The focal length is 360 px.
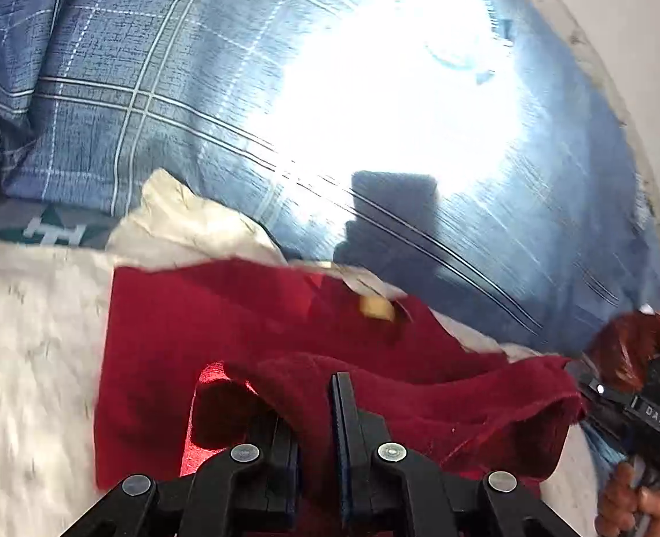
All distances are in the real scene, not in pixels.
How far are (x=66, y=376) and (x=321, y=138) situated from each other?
30.7 centimetres

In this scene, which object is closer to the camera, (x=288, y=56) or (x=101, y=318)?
(x=101, y=318)

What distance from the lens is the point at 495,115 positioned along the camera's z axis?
389 mm

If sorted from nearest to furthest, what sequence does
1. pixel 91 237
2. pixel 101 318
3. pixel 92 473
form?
pixel 92 473
pixel 101 318
pixel 91 237

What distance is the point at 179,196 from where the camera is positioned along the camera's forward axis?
32.3cm

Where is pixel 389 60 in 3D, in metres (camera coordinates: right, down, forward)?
(0.064, -0.220, 0.327)

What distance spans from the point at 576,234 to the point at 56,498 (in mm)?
755

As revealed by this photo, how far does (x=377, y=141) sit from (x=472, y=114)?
0.133 meters

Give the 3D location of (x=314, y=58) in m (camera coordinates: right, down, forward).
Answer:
(-0.014, -0.207, 0.307)

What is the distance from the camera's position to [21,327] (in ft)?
0.559

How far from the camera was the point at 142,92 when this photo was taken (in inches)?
10.51

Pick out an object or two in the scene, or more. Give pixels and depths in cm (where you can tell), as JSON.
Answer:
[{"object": "tan neck label", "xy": [376, 309]}, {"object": "cream floral sheet", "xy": [11, 394]}, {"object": "small dark red sweater", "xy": [195, 336]}, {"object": "large blue plaid duvet", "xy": [208, 69], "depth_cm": 28.1}]

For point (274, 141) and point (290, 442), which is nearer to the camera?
point (290, 442)

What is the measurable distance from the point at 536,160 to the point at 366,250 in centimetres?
28.9

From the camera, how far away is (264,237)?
0.375 meters

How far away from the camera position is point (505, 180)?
1.430 ft

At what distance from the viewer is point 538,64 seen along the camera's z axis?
36.6 cm

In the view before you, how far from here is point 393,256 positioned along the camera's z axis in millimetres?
438
